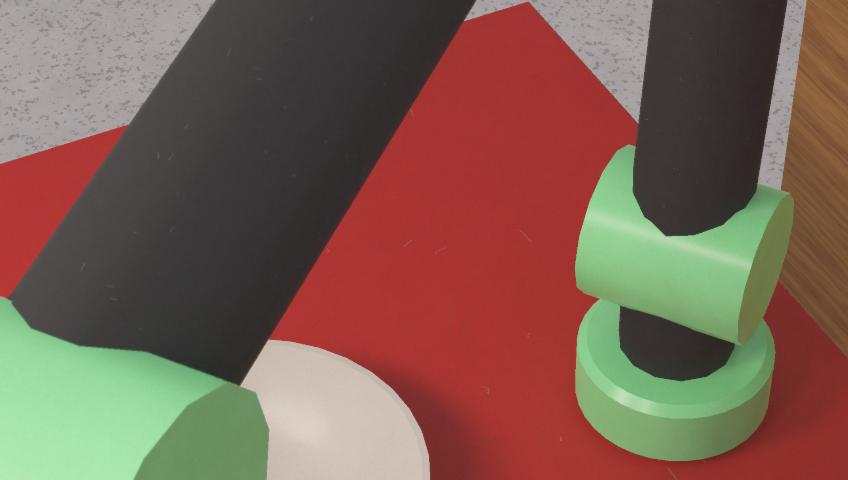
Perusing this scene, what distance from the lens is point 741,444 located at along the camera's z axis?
2.753 feet

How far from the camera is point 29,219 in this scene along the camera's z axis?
95.7 cm

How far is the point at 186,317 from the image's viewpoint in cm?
38.5

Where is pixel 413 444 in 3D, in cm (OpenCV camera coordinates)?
(-0.4, 8.4, 79.7)

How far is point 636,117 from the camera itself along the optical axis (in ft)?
7.111

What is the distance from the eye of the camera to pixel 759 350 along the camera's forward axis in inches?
32.75

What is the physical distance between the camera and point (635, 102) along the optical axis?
7.175 feet

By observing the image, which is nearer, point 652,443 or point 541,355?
point 652,443

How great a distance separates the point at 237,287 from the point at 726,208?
1.315ft

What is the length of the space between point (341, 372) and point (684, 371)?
0.146 meters

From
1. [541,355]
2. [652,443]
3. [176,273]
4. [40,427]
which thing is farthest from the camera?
[541,355]

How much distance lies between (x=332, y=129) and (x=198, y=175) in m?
0.033

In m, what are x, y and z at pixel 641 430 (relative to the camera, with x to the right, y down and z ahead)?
(0.092, 0.081, 0.820)

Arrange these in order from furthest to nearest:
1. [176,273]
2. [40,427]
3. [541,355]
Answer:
[541,355]
[176,273]
[40,427]

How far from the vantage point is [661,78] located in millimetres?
735

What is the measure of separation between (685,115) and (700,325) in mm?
95

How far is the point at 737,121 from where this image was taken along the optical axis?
73.6 centimetres

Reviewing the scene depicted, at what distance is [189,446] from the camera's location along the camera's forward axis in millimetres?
365

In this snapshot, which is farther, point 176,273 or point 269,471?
point 269,471

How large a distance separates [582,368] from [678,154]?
128 mm

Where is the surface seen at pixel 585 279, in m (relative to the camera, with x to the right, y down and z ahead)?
(0.066, 0.016, 0.795)

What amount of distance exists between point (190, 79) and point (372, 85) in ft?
0.129

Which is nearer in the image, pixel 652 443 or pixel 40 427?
pixel 40 427
